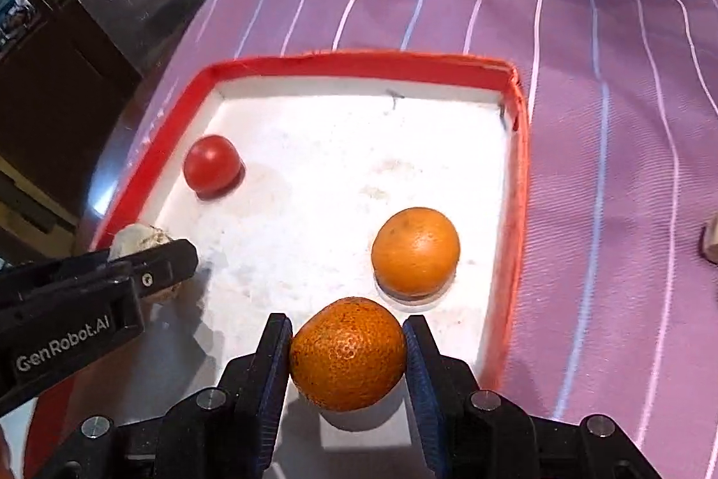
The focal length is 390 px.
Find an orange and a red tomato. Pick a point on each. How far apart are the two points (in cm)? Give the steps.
Orange: pixel (347, 357), depth ≈ 10.5 cm
Red tomato: pixel (212, 164), depth ≈ 19.9 cm
Gap in the image plane ≈ 9.8 cm
Depth gap = 19.9 − 10.5 = 9.4 cm
Straight-line distance = √(gap in the image plane² + depth gap²) = √(9.8² + 9.4²) = 13.6 cm
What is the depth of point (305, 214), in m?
0.19
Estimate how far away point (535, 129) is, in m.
0.18
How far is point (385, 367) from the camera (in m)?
0.11
